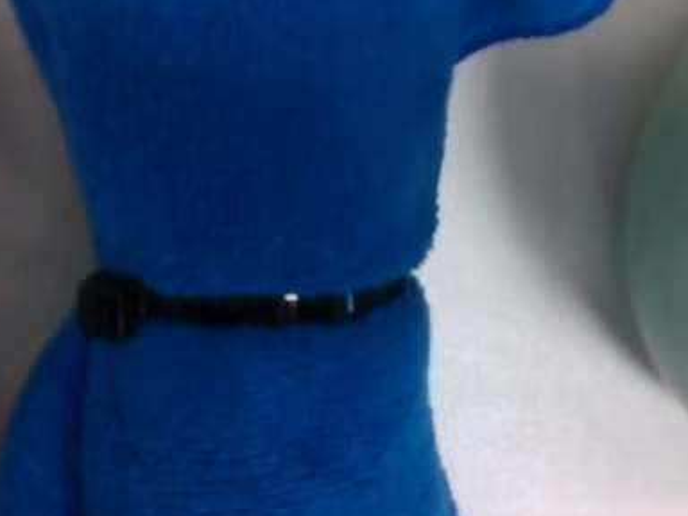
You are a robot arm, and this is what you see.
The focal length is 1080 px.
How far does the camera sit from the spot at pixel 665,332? 197mm
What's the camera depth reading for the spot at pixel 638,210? 198mm
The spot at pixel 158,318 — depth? 134mm
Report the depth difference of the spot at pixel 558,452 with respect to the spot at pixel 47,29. 82mm
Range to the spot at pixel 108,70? 123mm
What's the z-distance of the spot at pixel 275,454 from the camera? 136mm
